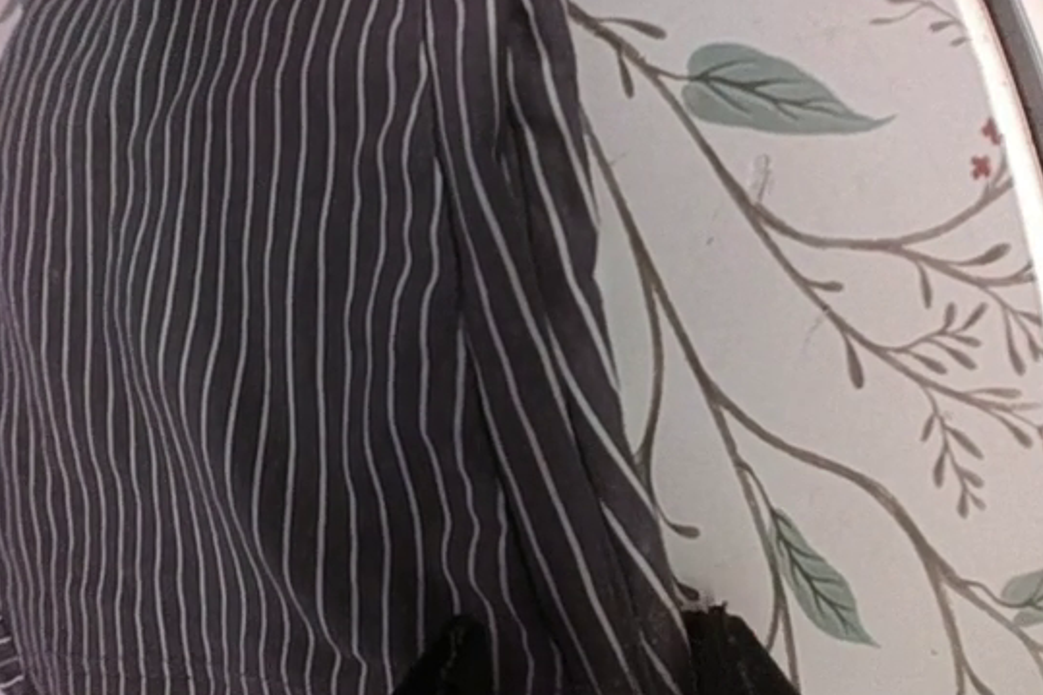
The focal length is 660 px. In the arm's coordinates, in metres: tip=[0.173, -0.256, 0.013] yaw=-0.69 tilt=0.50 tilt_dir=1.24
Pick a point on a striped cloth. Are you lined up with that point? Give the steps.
Striped cloth: at (298, 407)
Spot straight below the gripper: (601, 628)
Error right in the image ≈ -0.056 m
Error up in the image ≈ 0.034 m
Image right, in the arm's axes = (cos(yaw), sin(yaw)) = (cos(-0.69), sin(-0.69)) = (0.771, -0.637)
Image up, in the arm's axes = (-sin(yaw), cos(yaw)) = (0.637, 0.771)
Move = error right × image right + error up × image up = -0.056 × (0.771, -0.637) + 0.034 × (0.637, 0.771) = (-0.022, 0.062) m
Target = tip + move = (0.173, -0.256) + (-0.022, 0.062) = (0.151, -0.194) m
Length of the move = √((-0.022)² + 0.062²) = 0.066 m
Lined up (within 0.02 m)? 0.066 ≥ 0.02, so no
